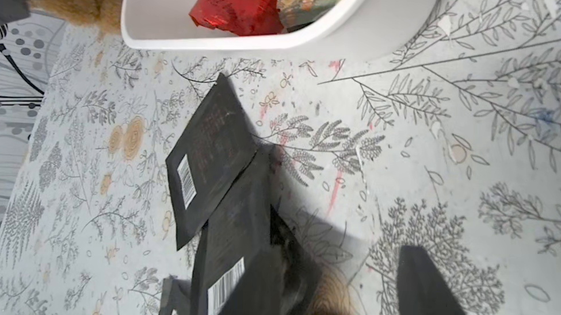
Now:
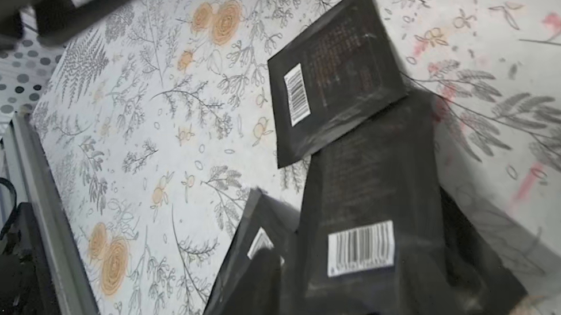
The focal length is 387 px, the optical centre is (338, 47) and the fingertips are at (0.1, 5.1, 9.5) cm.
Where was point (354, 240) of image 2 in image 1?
[222, 285]
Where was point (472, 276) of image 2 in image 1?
[292, 276]
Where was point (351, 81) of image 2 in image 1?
[220, 155]
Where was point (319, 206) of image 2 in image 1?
[203, 268]
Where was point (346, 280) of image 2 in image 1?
out of view
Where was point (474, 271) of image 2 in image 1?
[293, 271]
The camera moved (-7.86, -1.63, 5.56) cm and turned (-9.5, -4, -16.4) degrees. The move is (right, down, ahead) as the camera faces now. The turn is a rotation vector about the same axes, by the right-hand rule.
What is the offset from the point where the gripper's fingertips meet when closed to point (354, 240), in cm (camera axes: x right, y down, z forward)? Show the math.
In image 1: (222, 285)
Lens distortion: small
Without the rotation = (222, 285) rotated by (9.5, 4, 16.4) degrees = (210, 167)
Parallax in x = 210 - 354 = -144 px
Pixels from centre = 210 - 338 = -128 px
Depth = (focal length · move right - pixels from centre · move ahead) / parallax = (387 · (-7.86) - (-128) · 5.56) / (-144) = (-3041.82 - (-711.68)) / (-144) = -2330.14 / (-144) = 16.2 cm
Right of the camera ≈ 0.6 cm
Down from the camera ≈ 7.6 cm
From the fingertips = (right, down, depth) - fingertips = (0.6, 7.6, 16.2) - (0.1, 5.1, 9.5) = (0.5, 2.5, 6.7) cm
Would the fingertips close on that exact spot? no
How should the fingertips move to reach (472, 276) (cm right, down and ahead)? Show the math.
In image 1: (292, 276)
Lens distortion: small
Without the rotation = (292, 276) rotated by (9.5, 4, 16.4) degrees = (273, 179)
Parallax in x = 273 - 472 = -199 px
Pixels from centre = 273 - 338 = -65 px
Depth = (focal length · move right - pixels from centre · move ahead) / parallax = (387 · (-7.86) - (-65) · 5.56) / (-199) = (-3041.82 - (-361.4)) / (-199) = -2680.42 / (-199) = 13.5 cm
Right of the camera ≈ 4.7 cm
Down from the camera ≈ 7.5 cm
From the fingertips = (right, down, depth) - fingertips = (4.7, 7.5, 13.5) - (0.1, 5.1, 9.5) = (4.6, 2.4, 4.0) cm
Would the fingertips close on that exact spot? no
